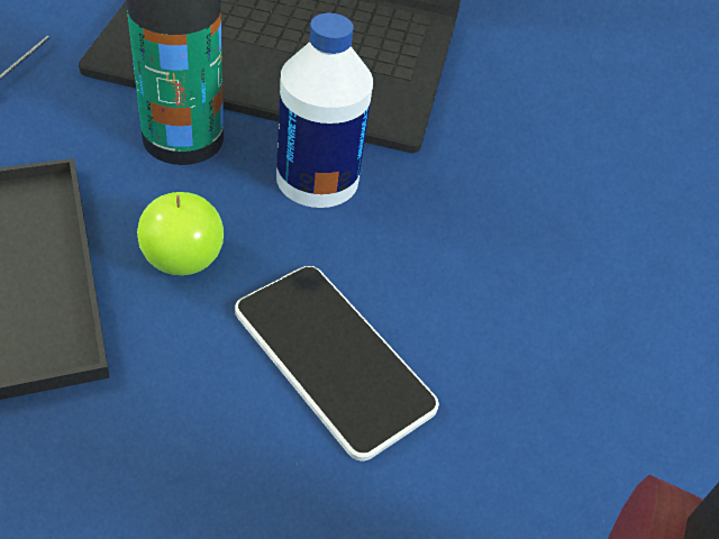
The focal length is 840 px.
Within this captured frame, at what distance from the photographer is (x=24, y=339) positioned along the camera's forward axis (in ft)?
1.854

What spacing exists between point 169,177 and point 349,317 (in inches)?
7.92

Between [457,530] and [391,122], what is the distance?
36.8cm

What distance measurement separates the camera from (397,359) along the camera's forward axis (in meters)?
0.581

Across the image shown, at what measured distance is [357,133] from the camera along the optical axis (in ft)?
2.082

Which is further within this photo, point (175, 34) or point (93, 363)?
point (175, 34)

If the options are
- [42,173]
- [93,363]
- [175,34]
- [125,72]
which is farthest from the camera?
[125,72]

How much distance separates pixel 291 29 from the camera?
81.3 cm

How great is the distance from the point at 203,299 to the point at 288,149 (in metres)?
0.133

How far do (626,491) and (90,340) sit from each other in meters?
0.370

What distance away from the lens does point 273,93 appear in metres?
0.747

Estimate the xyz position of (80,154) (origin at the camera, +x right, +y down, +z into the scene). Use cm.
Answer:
(-22.9, -9.5, 68.9)

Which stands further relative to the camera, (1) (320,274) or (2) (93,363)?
(1) (320,274)

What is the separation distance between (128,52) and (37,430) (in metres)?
0.381

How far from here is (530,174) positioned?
73.2cm

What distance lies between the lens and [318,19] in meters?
0.591

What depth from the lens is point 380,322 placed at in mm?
610

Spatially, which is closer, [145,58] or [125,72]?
[145,58]

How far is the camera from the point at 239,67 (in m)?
0.766

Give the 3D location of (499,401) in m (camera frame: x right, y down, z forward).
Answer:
(0.096, 0.091, 0.577)

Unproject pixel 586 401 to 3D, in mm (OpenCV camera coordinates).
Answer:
(159, 92, 585)

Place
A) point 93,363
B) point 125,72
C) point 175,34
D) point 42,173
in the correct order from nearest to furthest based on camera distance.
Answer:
point 93,363 < point 175,34 < point 42,173 < point 125,72

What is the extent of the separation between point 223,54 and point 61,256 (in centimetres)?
26.6
